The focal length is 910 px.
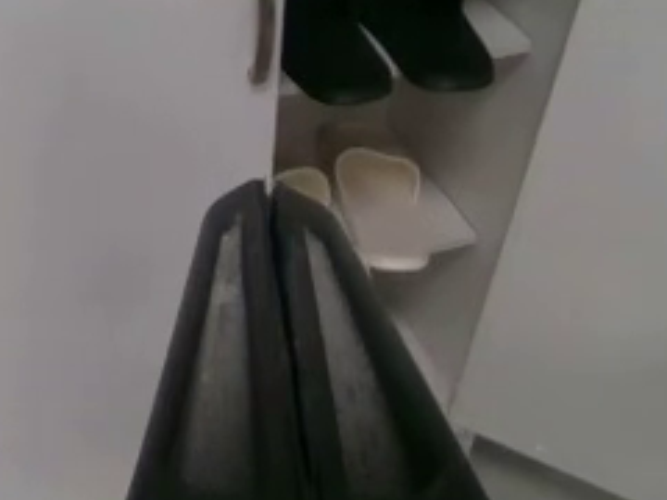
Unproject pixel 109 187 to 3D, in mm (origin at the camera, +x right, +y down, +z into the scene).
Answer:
(-143, -40, 567)

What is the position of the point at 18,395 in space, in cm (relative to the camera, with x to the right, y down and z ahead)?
(-23.7, 10.9, 65.8)

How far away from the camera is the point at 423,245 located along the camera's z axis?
2.788ft

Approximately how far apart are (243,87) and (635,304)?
0.403 meters

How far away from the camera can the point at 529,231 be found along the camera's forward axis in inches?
30.94

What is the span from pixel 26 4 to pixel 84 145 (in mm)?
101

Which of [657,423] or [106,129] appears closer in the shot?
[106,129]

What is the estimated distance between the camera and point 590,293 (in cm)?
80.4

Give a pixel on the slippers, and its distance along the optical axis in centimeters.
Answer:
(393, 198), 88.9 centimeters

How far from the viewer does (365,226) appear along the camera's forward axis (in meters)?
0.850

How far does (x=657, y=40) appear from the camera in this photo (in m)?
0.655

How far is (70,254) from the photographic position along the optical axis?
588 millimetres

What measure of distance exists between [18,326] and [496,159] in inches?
17.14

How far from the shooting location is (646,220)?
0.743 m

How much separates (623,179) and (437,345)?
1.060ft

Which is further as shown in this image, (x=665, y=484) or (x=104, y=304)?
(x=665, y=484)

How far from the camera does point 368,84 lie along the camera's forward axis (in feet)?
2.184

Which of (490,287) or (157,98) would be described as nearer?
(157,98)
